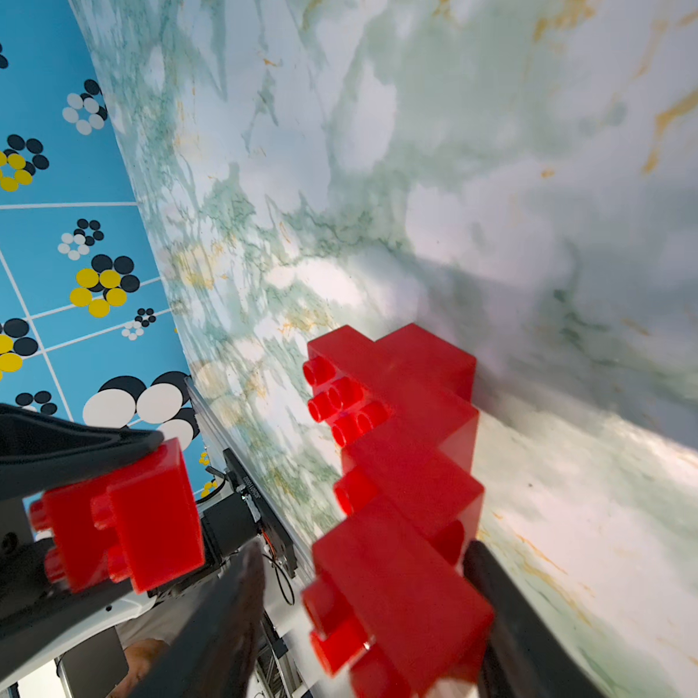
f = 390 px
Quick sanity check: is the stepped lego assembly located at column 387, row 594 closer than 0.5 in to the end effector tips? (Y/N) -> N
